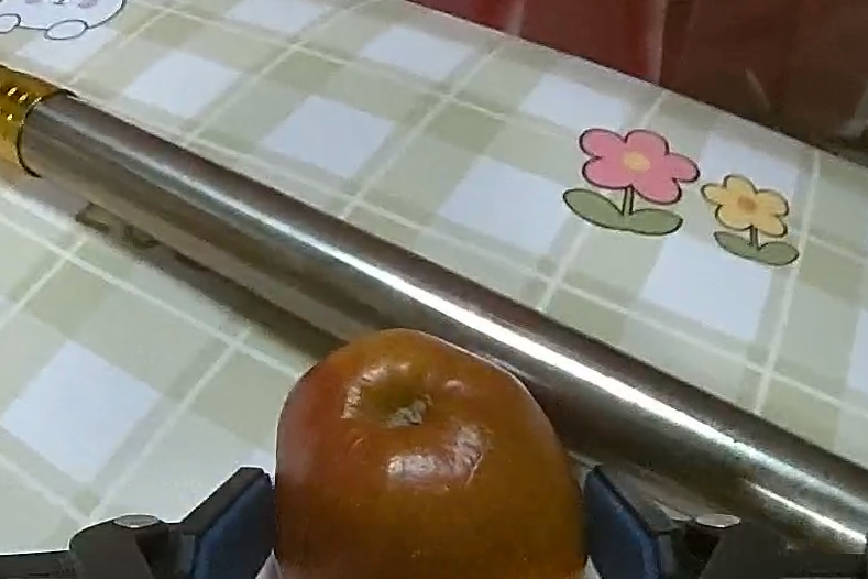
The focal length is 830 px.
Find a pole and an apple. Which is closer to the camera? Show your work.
Pole: at (360, 281), depth ≈ 19.5 cm
Apple: at (432, 513), depth ≈ 11.5 cm
Comparison: 11.5 < 19.5
Closer: apple
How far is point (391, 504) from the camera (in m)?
0.117
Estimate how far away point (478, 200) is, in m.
0.248
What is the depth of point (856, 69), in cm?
42.4
